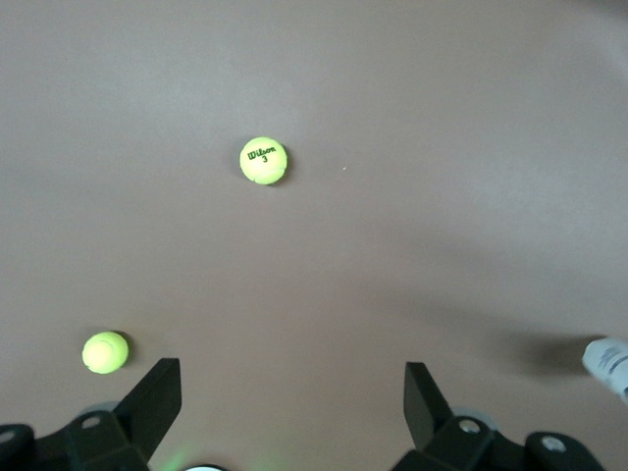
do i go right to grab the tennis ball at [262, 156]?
no
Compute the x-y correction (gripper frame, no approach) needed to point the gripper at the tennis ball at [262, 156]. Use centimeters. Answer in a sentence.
It's 6.8 centimeters left and 14.7 centimeters up in the gripper's frame.
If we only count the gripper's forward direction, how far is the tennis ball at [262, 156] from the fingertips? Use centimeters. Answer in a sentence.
For the fingertips to be even with the tennis ball at [262, 156], the arm must advance 39.1 centimeters.
